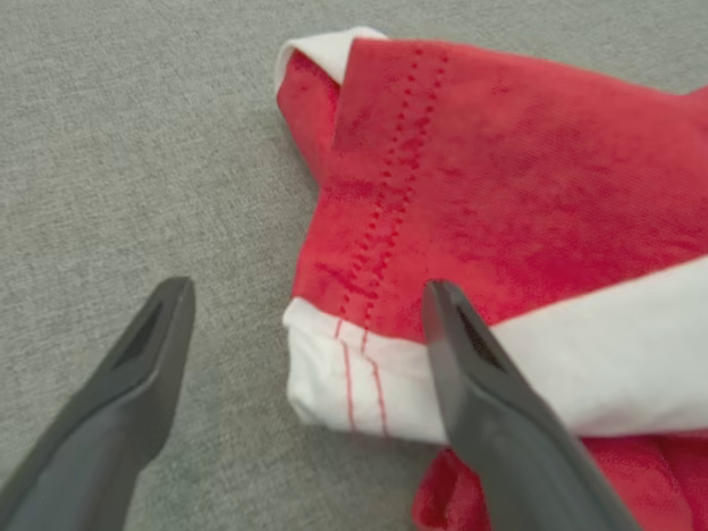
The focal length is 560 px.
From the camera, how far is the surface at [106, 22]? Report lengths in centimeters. Looks like 20.1 centimeters.
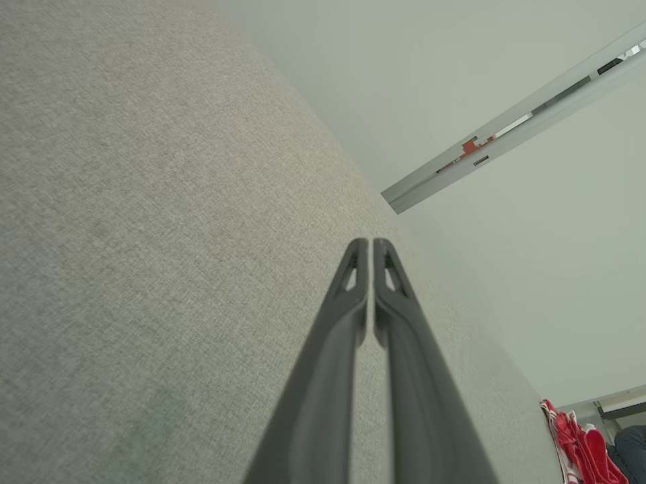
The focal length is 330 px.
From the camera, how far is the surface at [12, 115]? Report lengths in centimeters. Looks like 16.0 centimeters.
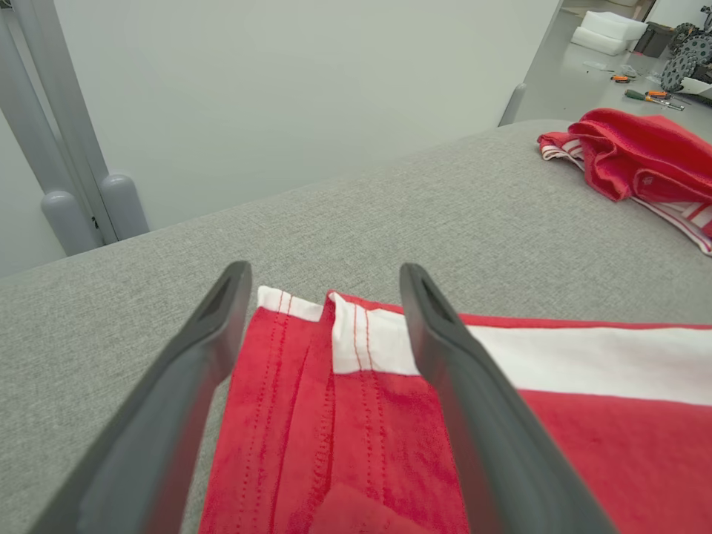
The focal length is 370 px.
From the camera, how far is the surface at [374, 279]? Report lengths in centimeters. Looks like 20.1 centimeters.
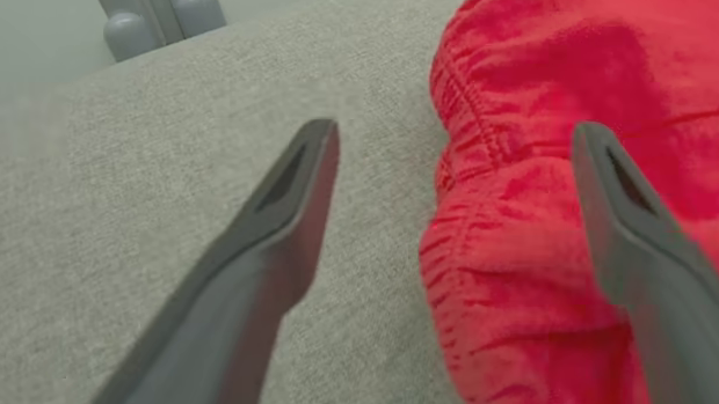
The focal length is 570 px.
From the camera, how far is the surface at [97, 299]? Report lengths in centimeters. Looks like 17.9 centimeters.
